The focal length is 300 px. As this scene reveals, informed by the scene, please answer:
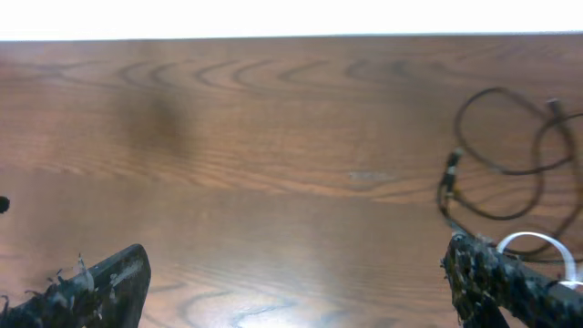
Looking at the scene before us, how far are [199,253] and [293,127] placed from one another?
295mm

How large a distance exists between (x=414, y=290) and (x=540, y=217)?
228 millimetres

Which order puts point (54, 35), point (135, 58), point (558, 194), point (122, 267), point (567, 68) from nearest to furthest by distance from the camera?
point (122, 267) → point (558, 194) → point (567, 68) → point (135, 58) → point (54, 35)

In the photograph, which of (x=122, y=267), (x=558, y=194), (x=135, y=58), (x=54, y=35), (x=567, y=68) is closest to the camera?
(x=122, y=267)

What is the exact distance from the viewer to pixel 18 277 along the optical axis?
583mm

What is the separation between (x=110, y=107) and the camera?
0.673m

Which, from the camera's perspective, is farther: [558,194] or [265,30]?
[265,30]

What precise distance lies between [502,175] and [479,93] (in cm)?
15.6

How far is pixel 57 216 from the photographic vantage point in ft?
2.000

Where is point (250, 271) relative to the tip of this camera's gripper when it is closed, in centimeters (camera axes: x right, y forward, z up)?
(-6.7, 41.6, -15.3)

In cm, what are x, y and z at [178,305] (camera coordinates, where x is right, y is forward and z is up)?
(-19.4, 51.4, -25.0)

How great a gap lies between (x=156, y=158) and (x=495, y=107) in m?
0.655

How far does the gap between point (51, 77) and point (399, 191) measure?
86.0cm

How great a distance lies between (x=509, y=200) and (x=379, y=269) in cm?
23.8

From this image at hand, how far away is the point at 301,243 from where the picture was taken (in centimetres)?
51.0

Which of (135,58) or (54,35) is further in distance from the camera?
(54,35)

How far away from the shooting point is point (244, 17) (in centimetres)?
61.1

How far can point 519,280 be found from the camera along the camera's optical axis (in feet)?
0.211

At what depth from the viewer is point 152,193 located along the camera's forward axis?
588 mm

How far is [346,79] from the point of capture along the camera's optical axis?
1.936ft

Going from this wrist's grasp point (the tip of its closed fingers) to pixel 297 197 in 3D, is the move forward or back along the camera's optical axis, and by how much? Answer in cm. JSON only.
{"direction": "forward", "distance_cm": 44.1}

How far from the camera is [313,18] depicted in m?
0.589

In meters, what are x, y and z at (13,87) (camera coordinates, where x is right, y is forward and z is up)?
(-0.703, 0.747, 0.193)

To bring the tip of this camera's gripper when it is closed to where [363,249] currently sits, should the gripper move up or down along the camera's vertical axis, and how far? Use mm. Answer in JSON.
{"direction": "down", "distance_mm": 109}

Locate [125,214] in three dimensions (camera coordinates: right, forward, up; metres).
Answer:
(-0.325, 0.584, -0.103)

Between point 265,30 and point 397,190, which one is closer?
point 397,190

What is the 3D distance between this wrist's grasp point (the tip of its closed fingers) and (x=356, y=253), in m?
0.427
